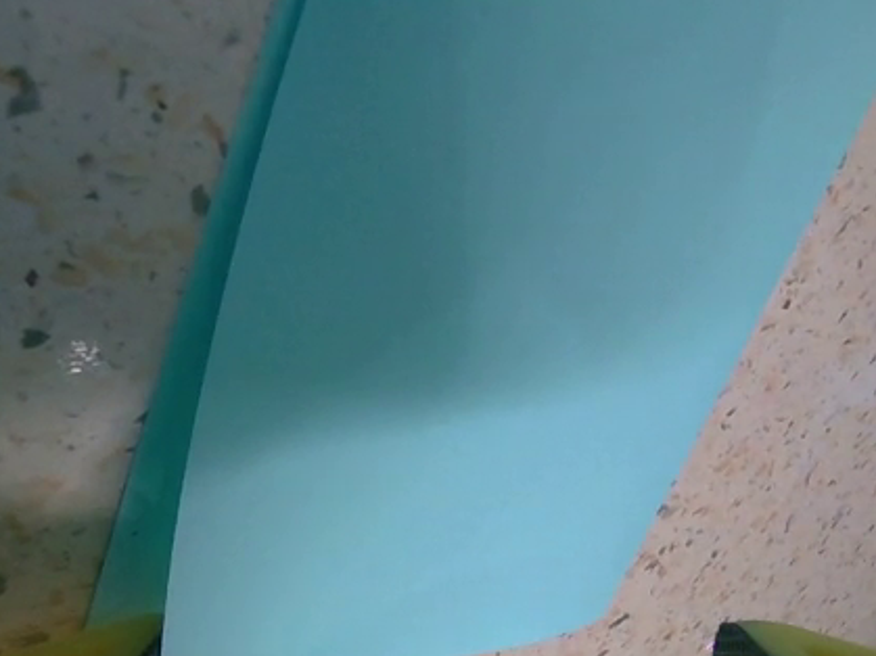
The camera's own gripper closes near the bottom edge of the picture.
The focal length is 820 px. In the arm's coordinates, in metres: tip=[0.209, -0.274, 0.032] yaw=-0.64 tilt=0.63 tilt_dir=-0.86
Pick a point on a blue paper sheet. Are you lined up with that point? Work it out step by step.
Blue paper sheet: at (582, 80)
Where the gripper would land if lowered straight down: (359, 535)
Offset right in the image: about 0.033 m
Offset up in the image: about 0.054 m
Image right, in the arm's axes = (cos(yaw), sin(yaw)) = (cos(-0.64), sin(-0.64)) = (0.802, -0.597)
Image up, in the arm's axes = (-sin(yaw), cos(yaw)) = (0.597, 0.802)
Move = offset right * image right + offset up * image up = 0.033 * (0.802, -0.597) + 0.054 * (0.597, 0.802) = (0.059, 0.024) m
Goal = tip + move = (0.209, -0.274) + (0.059, 0.024) = (0.268, -0.250) m
Distance to move = sqrt(0.059^2 + 0.024^2) = 0.064 m
Lined up (within 0.02 m)? 0.064 >= 0.02, so no
